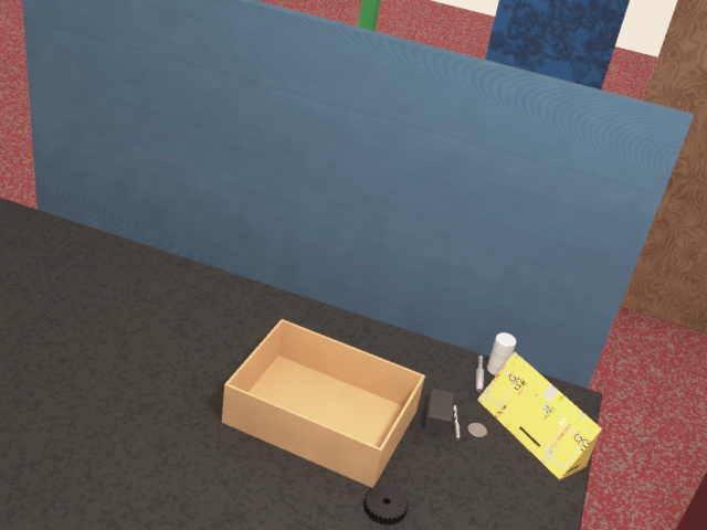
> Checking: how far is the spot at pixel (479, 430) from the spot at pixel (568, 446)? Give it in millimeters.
113
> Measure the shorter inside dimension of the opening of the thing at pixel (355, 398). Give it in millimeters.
142
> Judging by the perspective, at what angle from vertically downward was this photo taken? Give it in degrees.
55
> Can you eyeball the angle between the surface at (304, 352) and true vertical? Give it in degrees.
0
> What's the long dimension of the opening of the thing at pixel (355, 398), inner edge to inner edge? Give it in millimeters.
198
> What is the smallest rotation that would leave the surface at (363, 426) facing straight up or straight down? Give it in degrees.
0
